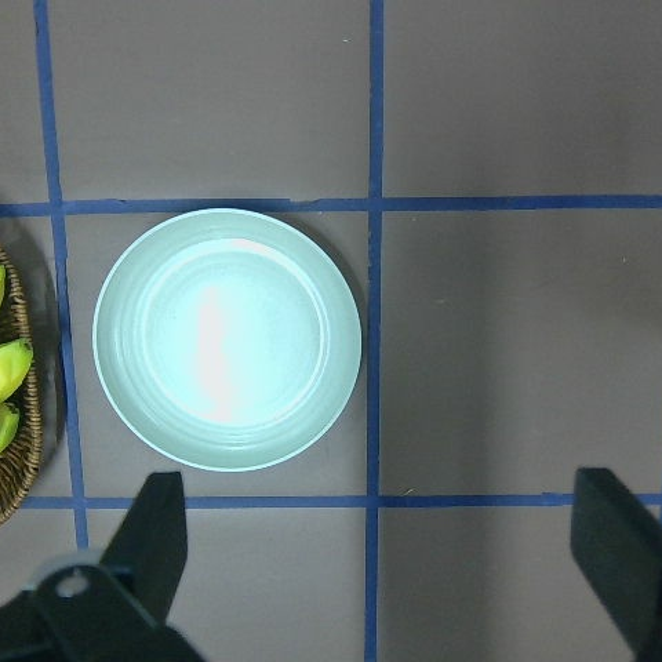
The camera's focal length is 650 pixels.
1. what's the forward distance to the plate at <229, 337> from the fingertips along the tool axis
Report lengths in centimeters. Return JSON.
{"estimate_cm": 33.3}
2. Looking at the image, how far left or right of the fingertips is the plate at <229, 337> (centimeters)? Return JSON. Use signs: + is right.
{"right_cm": -9.7}
